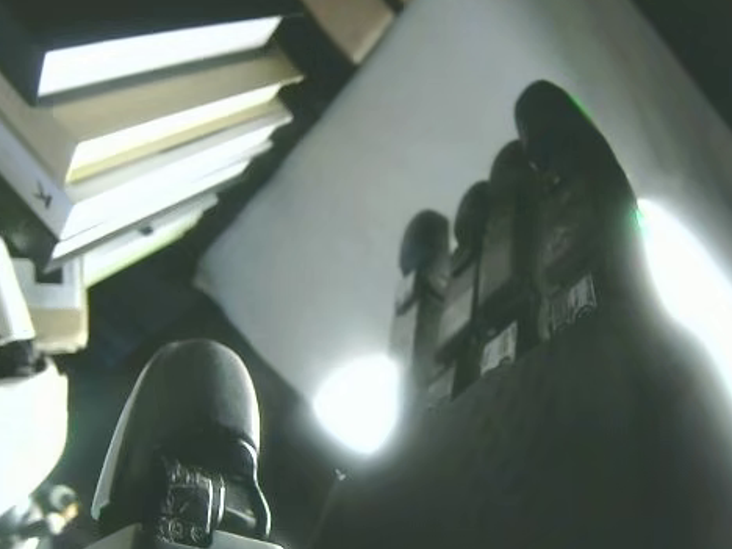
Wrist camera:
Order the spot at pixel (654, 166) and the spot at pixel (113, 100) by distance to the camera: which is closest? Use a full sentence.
Checking the spot at pixel (654, 166) against the spot at pixel (113, 100), the one with less depth is the spot at pixel (113, 100).
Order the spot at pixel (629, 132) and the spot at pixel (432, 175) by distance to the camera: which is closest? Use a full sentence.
Checking the spot at pixel (629, 132) against the spot at pixel (432, 175), the one with less depth is the spot at pixel (629, 132).
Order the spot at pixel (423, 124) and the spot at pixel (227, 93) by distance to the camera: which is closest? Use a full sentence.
Checking the spot at pixel (423, 124) against the spot at pixel (227, 93), the one with less depth is the spot at pixel (227, 93).
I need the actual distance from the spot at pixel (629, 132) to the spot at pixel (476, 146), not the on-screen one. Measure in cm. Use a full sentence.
A straight line from the spot at pixel (629, 132) to the spot at pixel (476, 146) would be 10.7 cm long.
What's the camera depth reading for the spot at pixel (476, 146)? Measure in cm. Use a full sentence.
In camera coordinates, the spot at pixel (476, 146) has a depth of 38.2 cm.
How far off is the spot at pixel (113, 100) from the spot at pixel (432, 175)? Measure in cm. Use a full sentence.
The distance of the spot at pixel (432, 175) from the spot at pixel (113, 100) is about 23.2 cm.
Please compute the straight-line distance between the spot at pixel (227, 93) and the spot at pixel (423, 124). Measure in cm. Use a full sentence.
Between the spot at pixel (227, 93) and the spot at pixel (423, 124), the distance is 15.7 cm.
